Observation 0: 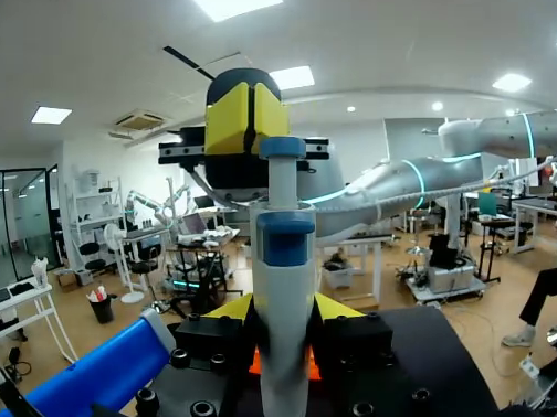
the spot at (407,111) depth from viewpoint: 4.03 metres
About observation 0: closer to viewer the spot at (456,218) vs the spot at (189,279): the spot at (456,218)
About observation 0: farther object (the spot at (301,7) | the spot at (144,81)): the spot at (144,81)
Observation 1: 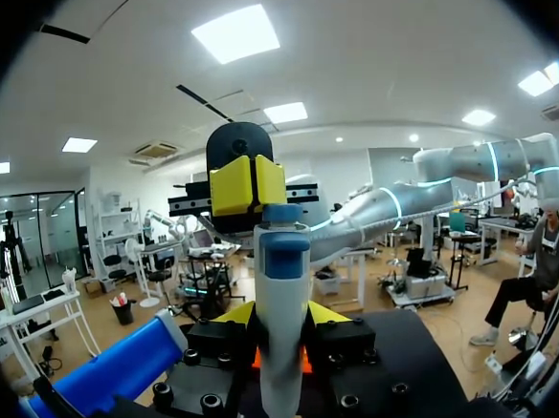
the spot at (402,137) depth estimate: 3.80 metres
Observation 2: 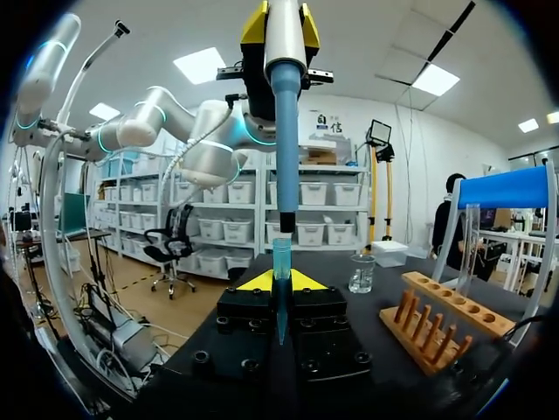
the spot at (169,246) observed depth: 1.51 metres
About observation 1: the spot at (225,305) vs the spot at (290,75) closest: the spot at (290,75)
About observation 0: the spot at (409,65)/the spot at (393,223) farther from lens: the spot at (393,223)
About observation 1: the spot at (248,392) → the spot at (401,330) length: 0.48 metres
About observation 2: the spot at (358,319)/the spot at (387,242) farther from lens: the spot at (387,242)
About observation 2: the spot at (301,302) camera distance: 0.08 metres
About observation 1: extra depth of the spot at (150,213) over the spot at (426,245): 0.42 metres
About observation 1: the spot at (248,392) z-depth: 0.31 metres
